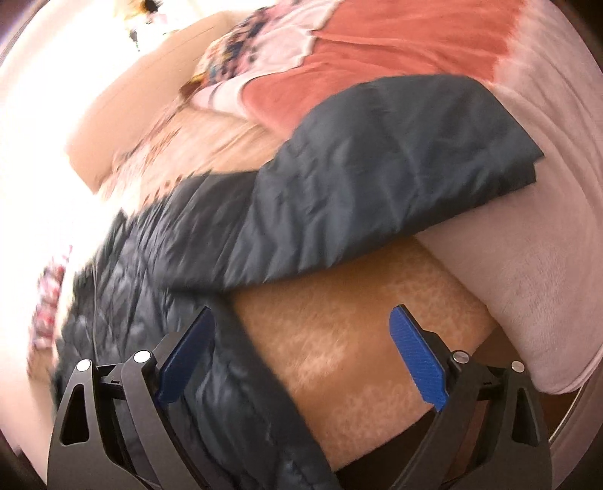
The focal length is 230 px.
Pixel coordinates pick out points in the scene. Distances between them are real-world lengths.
The direct distance between the point at [364, 169] and the point at [364, 71] works out to 195mm.
The depth of the point at [430, 168] is 114mm.
Looking through the camera, the point at [438, 366] is about 63mm away.
